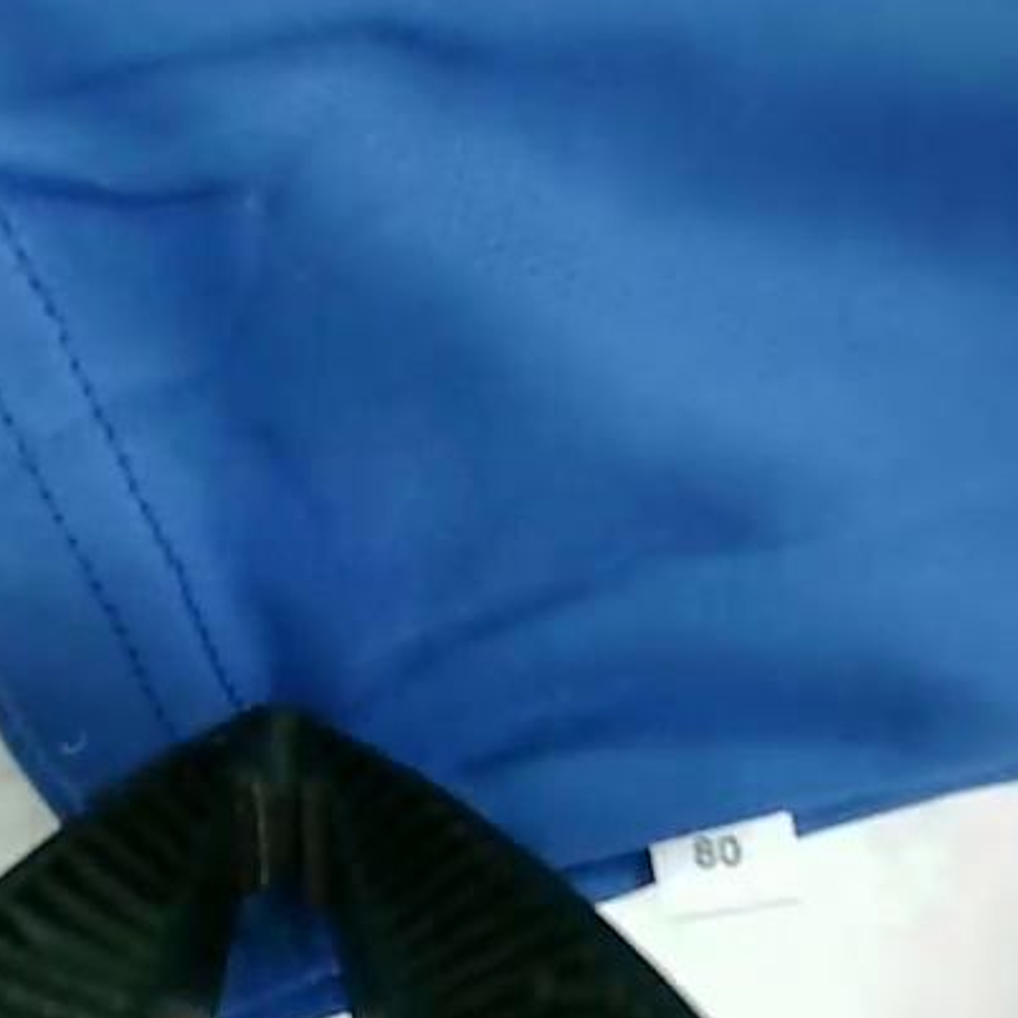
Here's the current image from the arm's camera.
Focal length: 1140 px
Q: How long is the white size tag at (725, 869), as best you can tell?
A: approx. 0.6 inches
